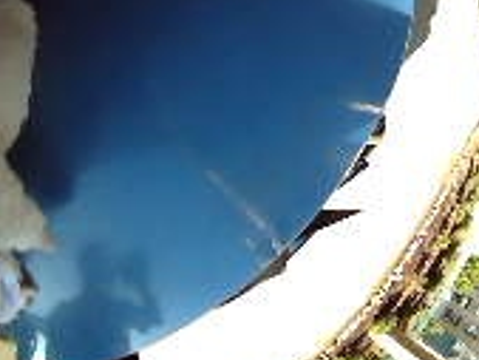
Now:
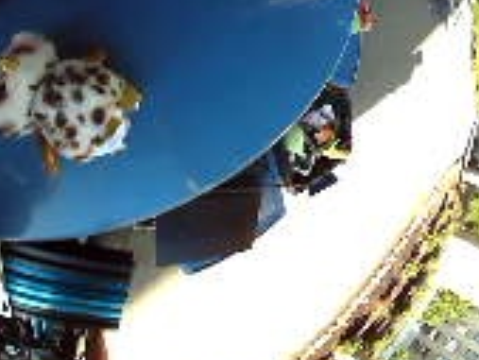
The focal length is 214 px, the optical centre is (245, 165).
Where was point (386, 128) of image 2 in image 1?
[411, 92]
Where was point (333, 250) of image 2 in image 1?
[365, 234]
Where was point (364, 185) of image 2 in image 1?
[394, 157]
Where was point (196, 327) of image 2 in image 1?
[232, 332]
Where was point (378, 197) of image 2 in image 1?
[407, 171]
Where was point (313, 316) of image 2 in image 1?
[348, 300]
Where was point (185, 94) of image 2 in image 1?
[116, 185]
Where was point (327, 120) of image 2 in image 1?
hidden
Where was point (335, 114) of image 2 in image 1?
hidden
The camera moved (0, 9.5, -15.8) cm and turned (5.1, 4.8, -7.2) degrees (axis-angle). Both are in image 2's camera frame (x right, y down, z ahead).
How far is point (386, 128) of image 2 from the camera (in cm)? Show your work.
Same point in image 1: (411, 92)
Lens distortion: too large to triangulate
Depth by eye ≈ 206.9 cm
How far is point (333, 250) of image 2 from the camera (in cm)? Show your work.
Same point in image 1: (365, 234)
Lens distortion: too large to triangulate
Depth by eye ≈ 212.1 cm
